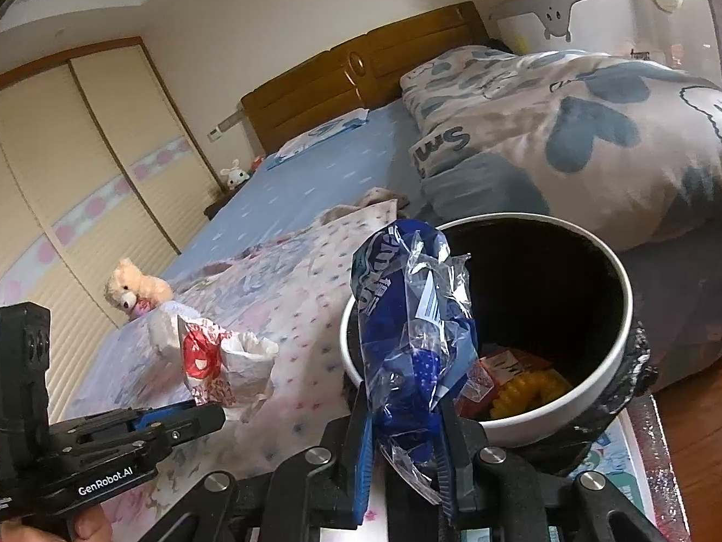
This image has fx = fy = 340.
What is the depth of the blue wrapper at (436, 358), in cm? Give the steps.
True span ≈ 3.9 cm
Edge pixels: (364, 366), (476, 354)
Span in pixels = sqrt((476 - 364)^2 + (366 - 354)^2) = 113 px
Distance = focal length * true span / span in pixels = 340 * 3.9 / 113 = 11.7 cm
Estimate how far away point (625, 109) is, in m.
0.29
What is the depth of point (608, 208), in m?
0.28
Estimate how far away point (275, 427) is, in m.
0.22
